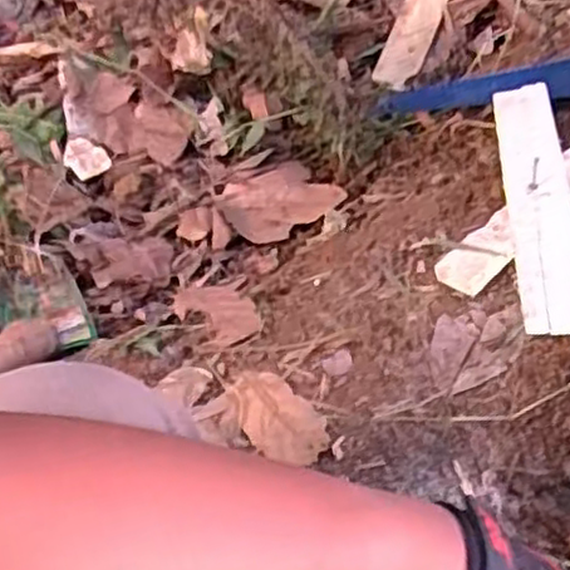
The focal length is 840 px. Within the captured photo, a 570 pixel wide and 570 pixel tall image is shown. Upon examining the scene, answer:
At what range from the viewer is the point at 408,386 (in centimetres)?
64.2

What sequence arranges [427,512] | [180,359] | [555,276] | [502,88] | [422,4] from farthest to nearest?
1. [422,4]
2. [502,88]
3. [180,359]
4. [555,276]
5. [427,512]

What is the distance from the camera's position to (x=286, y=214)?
0.925 metres

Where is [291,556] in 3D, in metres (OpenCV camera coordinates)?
(0.003, 0.119, 0.359)

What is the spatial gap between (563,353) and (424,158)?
327mm

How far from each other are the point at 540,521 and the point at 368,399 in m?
0.156

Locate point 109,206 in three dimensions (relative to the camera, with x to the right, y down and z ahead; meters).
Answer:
(-0.199, -0.088, 0.979)

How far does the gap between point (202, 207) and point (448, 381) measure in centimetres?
42.0

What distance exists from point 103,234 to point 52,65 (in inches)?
11.12

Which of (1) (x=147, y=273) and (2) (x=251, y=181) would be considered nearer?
(1) (x=147, y=273)

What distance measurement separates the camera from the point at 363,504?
0.376 m

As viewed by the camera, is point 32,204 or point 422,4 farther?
point 422,4

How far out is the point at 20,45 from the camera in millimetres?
1080

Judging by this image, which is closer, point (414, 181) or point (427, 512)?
point (427, 512)

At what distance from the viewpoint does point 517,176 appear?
72.8 cm

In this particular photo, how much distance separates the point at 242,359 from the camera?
2.211ft

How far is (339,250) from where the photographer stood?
0.778m

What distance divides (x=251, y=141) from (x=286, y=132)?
2.02 inches

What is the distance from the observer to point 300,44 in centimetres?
93.9

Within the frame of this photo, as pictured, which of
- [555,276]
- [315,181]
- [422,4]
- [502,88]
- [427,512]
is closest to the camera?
[427,512]

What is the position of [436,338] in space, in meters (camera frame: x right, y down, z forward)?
(0.121, 0.043, 0.660)

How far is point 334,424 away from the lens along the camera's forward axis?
2.073ft

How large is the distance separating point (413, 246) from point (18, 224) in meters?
0.445
